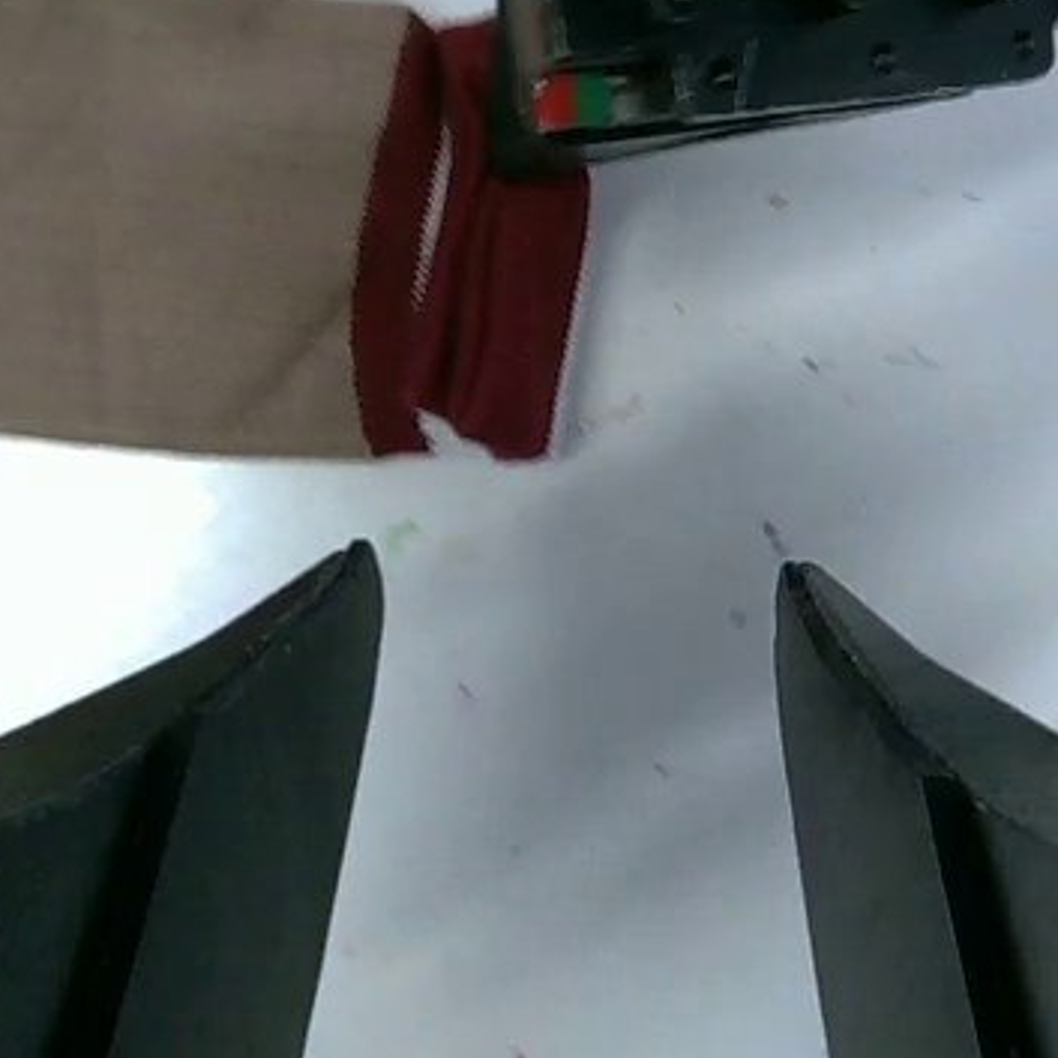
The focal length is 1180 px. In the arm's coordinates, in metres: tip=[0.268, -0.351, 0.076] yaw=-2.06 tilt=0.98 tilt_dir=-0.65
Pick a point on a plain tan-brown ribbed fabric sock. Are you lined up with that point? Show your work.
Plain tan-brown ribbed fabric sock: pixel (4, 184)
Going straight down, the gripper lands at: (509, 569)
Error right in the picture ≈ -0.088 m
Error up in the picture ≈ 0.064 m
Picture right, in the arm's axes = (cos(yaw), sin(yaw)) = (cos(-2.06), sin(-2.06)) = (-0.470, -0.883)
Picture up, in the arm's axes = (-sin(yaw), cos(yaw)) = (0.883, -0.470)
Move = error right × picture right + error up × picture up = -0.088 × (-0.470, -0.883) + 0.064 × (0.883, -0.470) = (0.098, 0.048) m
Goal = tip + move = (0.268, -0.351) + (0.098, 0.048) = (0.366, -0.303) m
Distance to move = √(0.098² + 0.048²) = 0.109 m
Lined up (within 0.02 m)? 0.109 ≥ 0.02, so no
